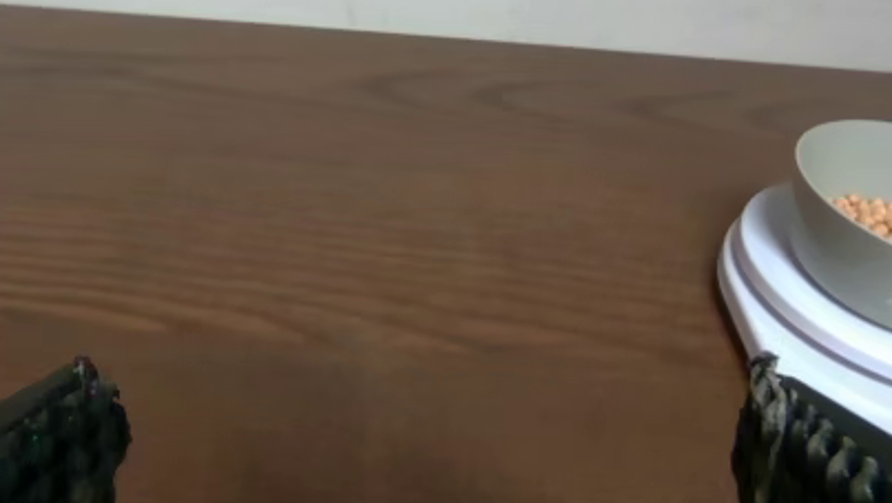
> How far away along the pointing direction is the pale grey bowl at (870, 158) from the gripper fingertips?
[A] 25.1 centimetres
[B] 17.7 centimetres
A
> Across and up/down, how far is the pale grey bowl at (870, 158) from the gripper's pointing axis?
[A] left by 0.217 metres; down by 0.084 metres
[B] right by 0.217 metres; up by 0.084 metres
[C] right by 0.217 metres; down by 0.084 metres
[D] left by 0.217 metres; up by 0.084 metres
C
